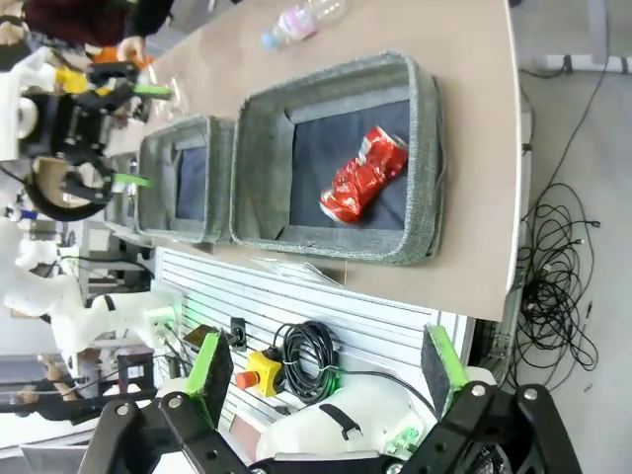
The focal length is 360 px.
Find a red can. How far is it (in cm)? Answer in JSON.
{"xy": [364, 177], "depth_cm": 41.6}
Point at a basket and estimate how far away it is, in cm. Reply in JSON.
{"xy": [427, 148], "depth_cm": 34.8}
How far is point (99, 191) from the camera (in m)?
0.323
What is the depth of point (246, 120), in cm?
51.5
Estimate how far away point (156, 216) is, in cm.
77.5
